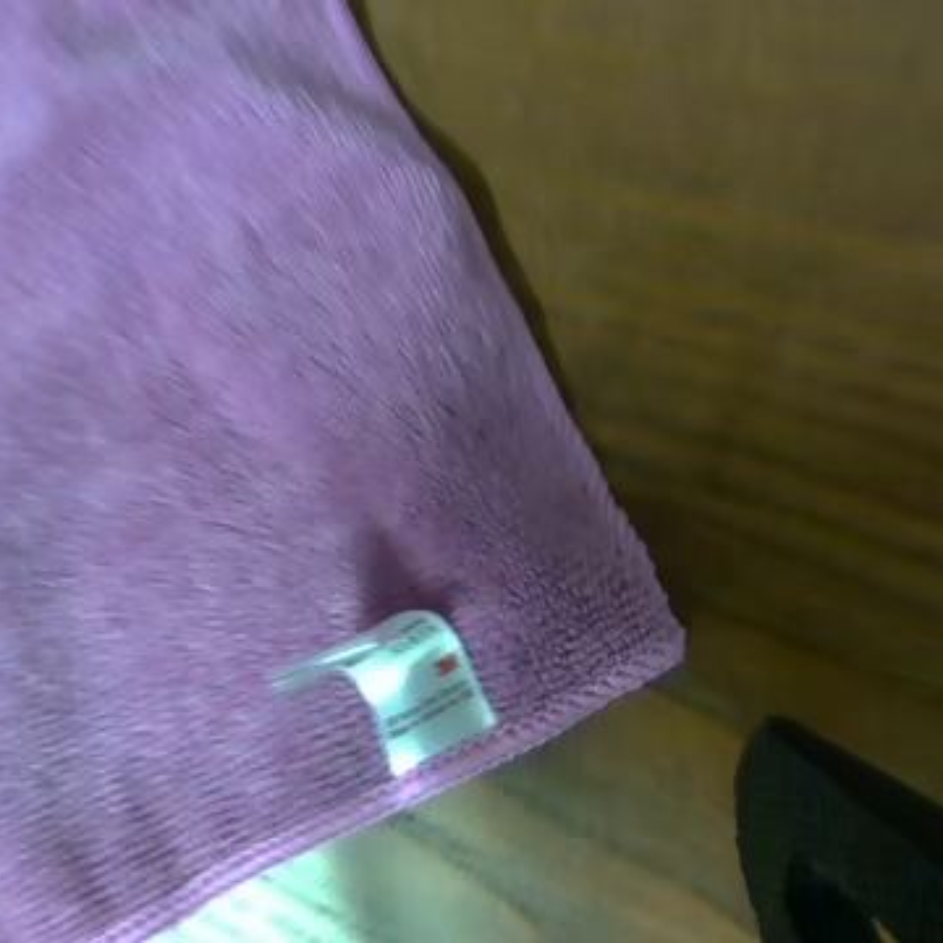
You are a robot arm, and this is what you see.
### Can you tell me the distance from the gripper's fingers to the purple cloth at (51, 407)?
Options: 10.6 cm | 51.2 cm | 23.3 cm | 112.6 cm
10.6 cm

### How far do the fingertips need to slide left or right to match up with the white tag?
Right: 0.9 cm.

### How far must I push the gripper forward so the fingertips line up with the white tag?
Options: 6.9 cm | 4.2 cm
4.2 cm

